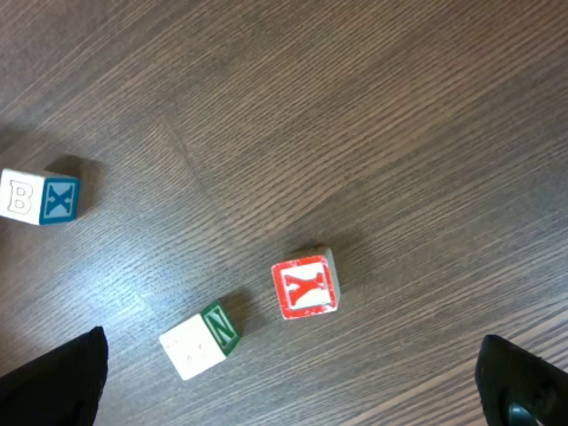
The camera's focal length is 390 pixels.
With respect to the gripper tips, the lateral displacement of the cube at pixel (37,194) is 15.2 centimeters to the left.
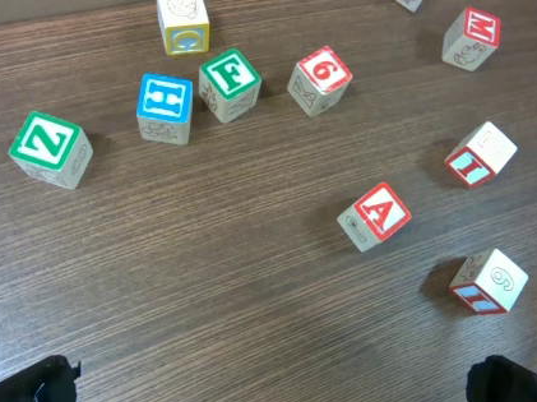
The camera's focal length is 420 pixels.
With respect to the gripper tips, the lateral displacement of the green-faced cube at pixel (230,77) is 3.1 centimeters to the left.
